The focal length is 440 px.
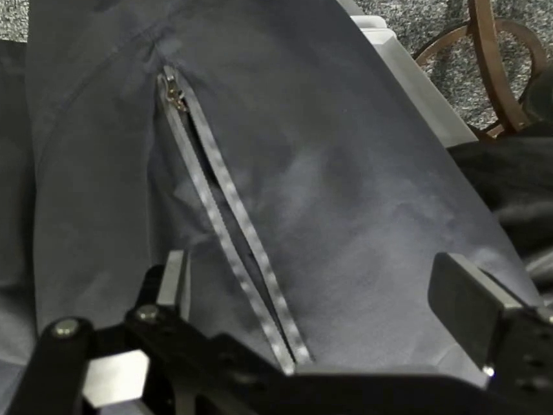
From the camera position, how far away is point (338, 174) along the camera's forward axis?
0.202 metres

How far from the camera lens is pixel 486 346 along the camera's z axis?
127mm

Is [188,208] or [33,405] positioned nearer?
[33,405]

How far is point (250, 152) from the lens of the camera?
20.1 centimetres

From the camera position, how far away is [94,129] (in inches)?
7.70

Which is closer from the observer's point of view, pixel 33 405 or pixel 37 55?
pixel 33 405

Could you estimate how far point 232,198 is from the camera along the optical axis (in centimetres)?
19.7

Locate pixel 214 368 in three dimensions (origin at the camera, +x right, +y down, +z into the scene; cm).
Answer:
(-1.3, 3.2, 8.8)

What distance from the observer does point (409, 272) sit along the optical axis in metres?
0.201

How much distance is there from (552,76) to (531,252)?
0.440 m

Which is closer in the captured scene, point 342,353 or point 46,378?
point 46,378

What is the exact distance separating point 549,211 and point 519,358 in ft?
0.511

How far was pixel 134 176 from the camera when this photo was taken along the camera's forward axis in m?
0.194

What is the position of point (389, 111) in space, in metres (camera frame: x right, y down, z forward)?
(0.053, -0.045, 0.218)

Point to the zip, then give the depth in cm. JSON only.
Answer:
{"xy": [241, 219], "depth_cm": 19.3}

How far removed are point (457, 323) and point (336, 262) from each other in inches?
2.30

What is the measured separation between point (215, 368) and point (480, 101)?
3.482ft

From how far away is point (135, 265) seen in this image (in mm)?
190
